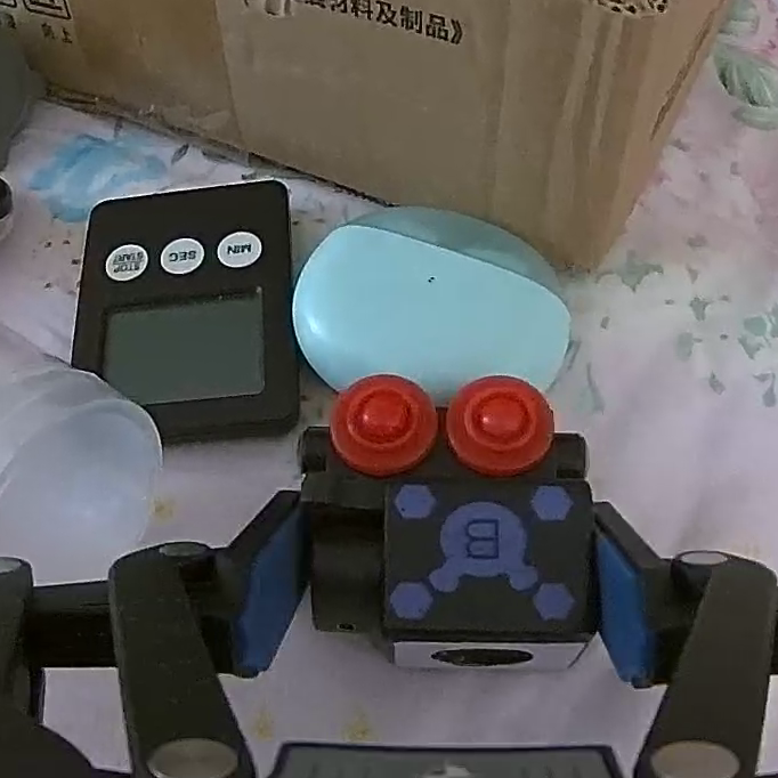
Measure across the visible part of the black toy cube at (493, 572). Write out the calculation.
Physical size ≈ 3.1 cm
Edge pixels: (383, 572), (591, 572)
Size in the image = 591 − 383 = 208 px
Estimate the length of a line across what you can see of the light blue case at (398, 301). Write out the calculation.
Physical size ≈ 5.8 cm
Edge pixels: (296, 288), (569, 324)
Size in the image = √((569 − 296)² + (324 − 288)²) = 275 px
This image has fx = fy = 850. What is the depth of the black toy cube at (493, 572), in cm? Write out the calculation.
Distance = focal length × physical size / size in the image = 850 × 3.1 / 208 = 12.7 cm
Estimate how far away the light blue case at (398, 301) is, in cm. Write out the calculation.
Distance = focal length × physical size / size in the image = 850 × 5.8 / 275 = 17.9 cm
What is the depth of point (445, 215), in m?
0.189
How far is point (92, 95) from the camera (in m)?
0.226
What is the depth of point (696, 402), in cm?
18.2
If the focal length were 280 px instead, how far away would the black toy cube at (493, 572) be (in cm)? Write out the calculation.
Distance = focal length × physical size / size in the image = 280 × 3.1 / 208 = 4.2 cm
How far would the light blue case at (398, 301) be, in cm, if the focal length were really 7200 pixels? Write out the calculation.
Distance = focal length × physical size / size in the image = 7200 × 5.8 / 275 = 151.9 cm
